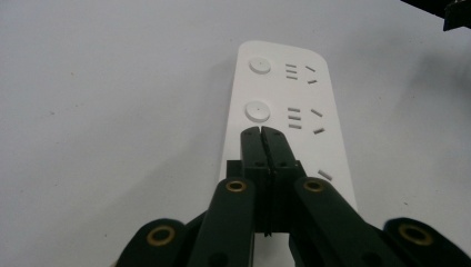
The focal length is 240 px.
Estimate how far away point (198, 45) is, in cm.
21.9
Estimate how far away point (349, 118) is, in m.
0.190
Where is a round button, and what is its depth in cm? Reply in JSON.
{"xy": [257, 110], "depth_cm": 13.8}
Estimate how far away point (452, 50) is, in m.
0.272
